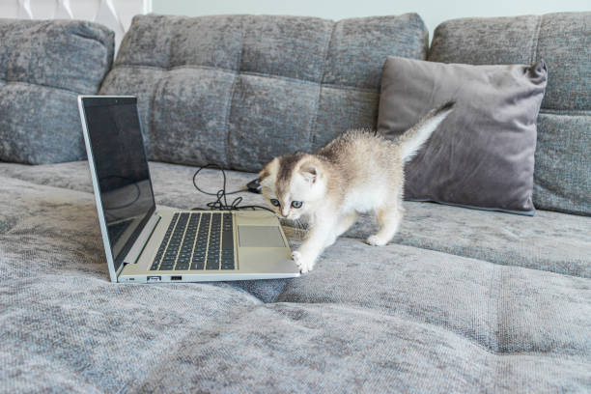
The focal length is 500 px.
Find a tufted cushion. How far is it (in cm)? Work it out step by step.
Position in the image: (255, 80)
Edge pixels: (101, 92), (423, 57)
Apparent span = √((423 - 101)² + (92 - 57)²) = 324 px
Actual span ≈ 77.2 cm
Depth = focal length · actual span / apparent span = 500 · 77.2 / 324 = 119.1 cm
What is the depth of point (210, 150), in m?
1.214
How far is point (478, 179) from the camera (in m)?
0.967
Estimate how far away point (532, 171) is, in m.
0.973
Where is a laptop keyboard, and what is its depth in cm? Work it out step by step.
Position in the image: (197, 242)
Edge pixels: (155, 256), (233, 233)
Apparent span = √((233 - 155)² + (256 - 233)²) = 81 px
Actual span ≈ 11.7 cm
Depth = focal length · actual span / apparent span = 500 · 11.7 / 81 = 72.2 cm
